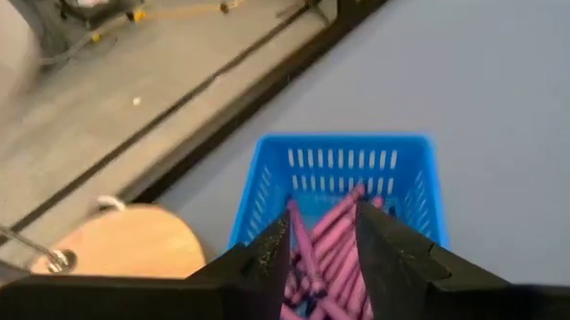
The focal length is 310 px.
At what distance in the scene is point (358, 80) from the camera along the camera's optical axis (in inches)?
12.69

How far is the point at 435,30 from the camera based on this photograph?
353 mm

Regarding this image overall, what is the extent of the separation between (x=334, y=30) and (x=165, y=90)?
5.576 ft

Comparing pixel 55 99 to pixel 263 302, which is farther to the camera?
pixel 55 99

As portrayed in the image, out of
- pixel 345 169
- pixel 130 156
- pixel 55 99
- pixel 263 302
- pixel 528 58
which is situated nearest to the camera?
pixel 263 302

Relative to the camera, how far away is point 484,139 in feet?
0.82

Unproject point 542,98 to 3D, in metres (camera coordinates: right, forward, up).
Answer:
(0.222, 0.264, 0.053)

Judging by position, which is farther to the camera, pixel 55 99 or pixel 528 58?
pixel 55 99

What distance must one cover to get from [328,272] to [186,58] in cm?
209.7

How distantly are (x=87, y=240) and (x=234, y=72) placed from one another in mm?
1747

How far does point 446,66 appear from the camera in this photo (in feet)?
1.02

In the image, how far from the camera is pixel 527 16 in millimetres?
337

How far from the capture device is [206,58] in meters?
2.00

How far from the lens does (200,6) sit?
99.15 inches

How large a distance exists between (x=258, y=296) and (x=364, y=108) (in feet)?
0.86

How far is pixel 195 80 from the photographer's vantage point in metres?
1.86

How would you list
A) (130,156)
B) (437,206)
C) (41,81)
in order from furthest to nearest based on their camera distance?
(41,81), (130,156), (437,206)

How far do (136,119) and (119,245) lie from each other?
5.600ft

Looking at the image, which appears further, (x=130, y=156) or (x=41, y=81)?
(x=41, y=81)

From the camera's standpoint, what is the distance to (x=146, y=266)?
19.6 centimetres

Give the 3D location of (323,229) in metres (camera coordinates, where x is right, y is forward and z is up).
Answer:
(0.026, 0.210, -0.047)

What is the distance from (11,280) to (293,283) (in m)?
0.14

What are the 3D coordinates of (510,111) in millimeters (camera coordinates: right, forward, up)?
(193, 262, 41)
